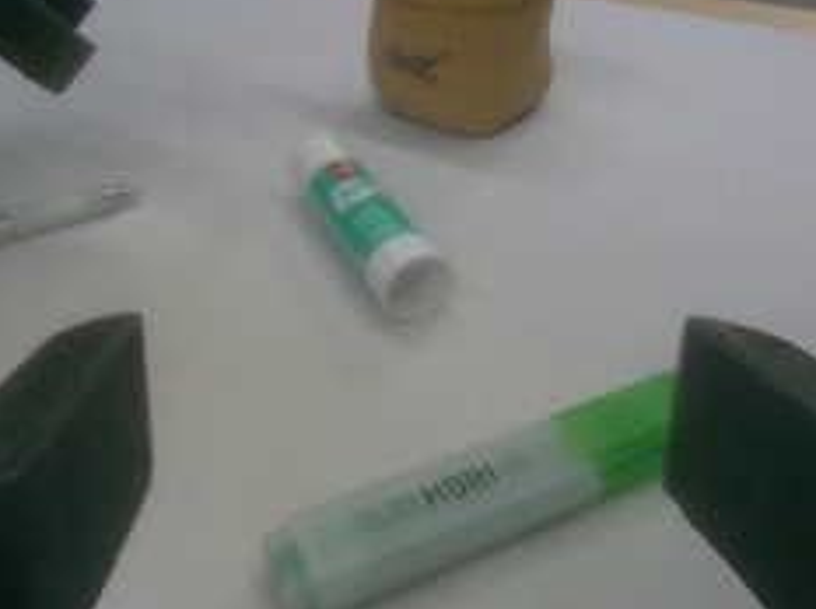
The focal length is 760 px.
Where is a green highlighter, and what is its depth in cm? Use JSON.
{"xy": [404, 526], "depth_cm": 17.6}
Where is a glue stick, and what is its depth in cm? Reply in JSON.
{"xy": [404, 264], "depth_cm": 24.1}
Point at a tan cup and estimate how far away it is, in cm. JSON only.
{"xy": [460, 12], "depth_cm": 30.9}
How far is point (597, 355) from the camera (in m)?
0.23
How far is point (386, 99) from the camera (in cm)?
36.2
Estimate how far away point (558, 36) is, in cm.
42.9
